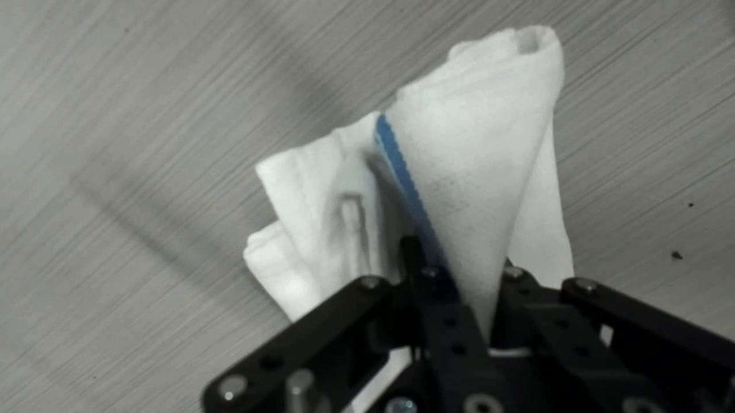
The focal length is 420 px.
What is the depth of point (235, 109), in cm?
16.0
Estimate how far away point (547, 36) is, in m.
0.14
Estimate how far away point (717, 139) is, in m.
0.17
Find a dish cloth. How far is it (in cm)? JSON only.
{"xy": [437, 170], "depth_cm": 12.8}
